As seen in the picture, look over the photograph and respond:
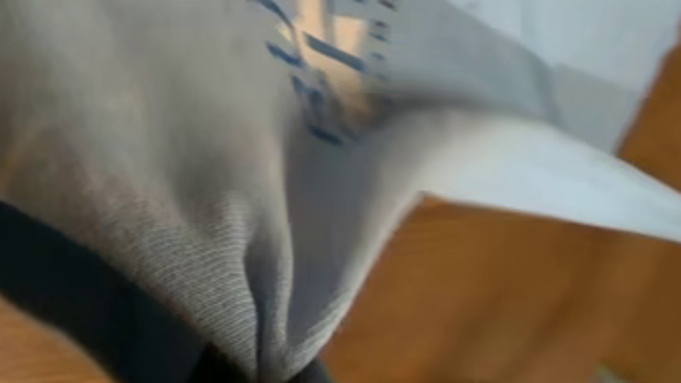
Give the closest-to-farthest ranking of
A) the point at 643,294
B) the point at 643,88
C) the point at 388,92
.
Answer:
the point at 388,92 < the point at 643,88 < the point at 643,294

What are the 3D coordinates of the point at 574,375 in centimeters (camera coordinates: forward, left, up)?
(94.4, -30.9, -24.4)

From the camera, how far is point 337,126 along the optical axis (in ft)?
1.12

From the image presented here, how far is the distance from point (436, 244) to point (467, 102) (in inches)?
4.70

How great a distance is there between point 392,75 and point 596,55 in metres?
0.25

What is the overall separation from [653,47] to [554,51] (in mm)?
184

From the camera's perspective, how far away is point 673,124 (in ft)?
2.47

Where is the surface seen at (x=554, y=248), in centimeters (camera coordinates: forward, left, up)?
(66.5, -20.2, -5.3)

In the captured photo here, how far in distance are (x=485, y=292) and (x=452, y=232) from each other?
12.0 centimetres

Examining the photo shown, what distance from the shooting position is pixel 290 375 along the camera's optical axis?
0.265 feet

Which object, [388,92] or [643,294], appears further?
[643,294]

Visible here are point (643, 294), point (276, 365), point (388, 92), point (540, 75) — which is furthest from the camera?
point (643, 294)

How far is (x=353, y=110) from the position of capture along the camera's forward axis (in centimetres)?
34.4

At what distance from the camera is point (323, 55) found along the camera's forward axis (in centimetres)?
31.2

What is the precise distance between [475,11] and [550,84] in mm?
137

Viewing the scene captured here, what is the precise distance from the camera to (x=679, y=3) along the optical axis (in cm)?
61.0

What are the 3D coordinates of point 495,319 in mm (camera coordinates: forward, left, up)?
(640, -141, -116)

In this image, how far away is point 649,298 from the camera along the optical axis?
1.02 meters

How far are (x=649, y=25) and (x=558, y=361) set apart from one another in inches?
17.42

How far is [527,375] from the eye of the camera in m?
0.79

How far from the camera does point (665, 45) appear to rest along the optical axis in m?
0.63
